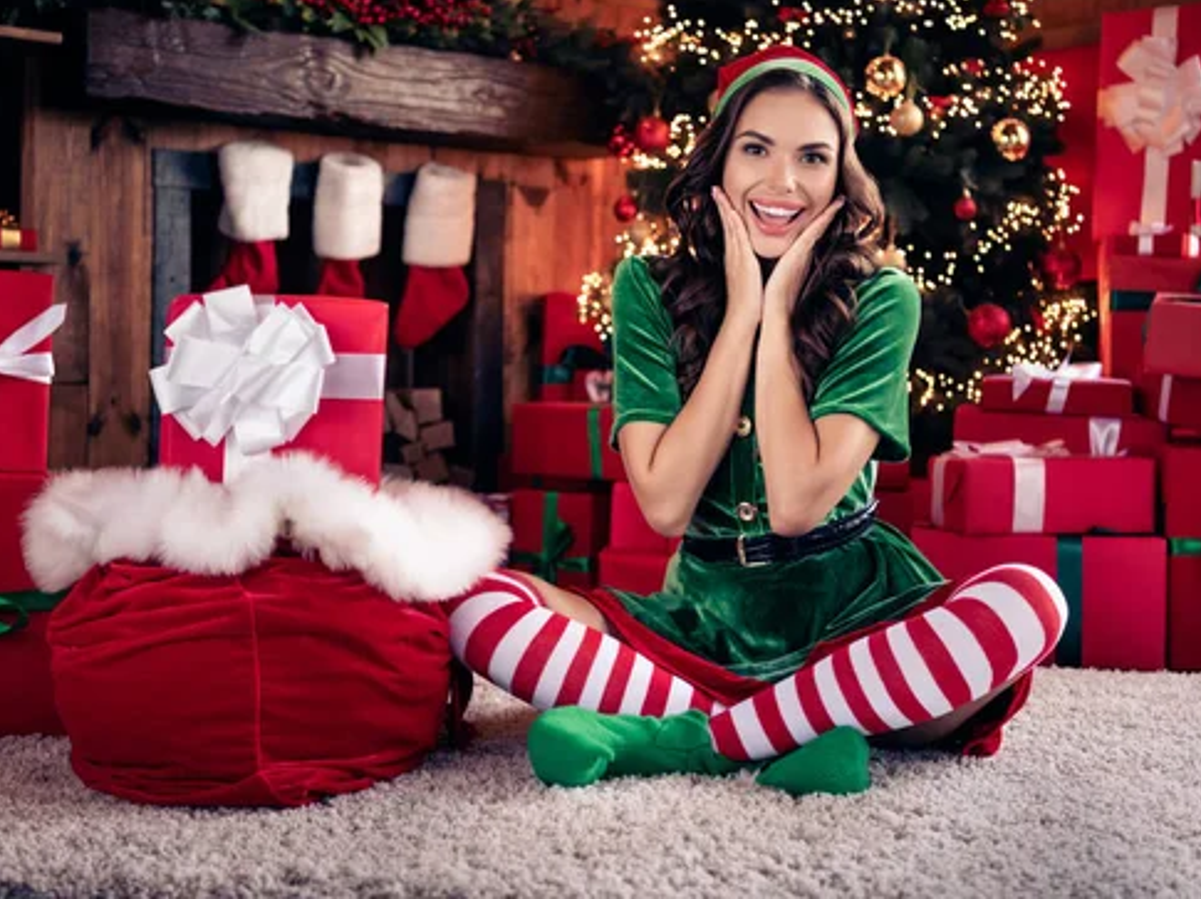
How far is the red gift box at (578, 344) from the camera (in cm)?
461.3
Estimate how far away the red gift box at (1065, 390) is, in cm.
342.6
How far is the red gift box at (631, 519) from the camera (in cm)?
336.1
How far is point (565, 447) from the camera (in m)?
3.885
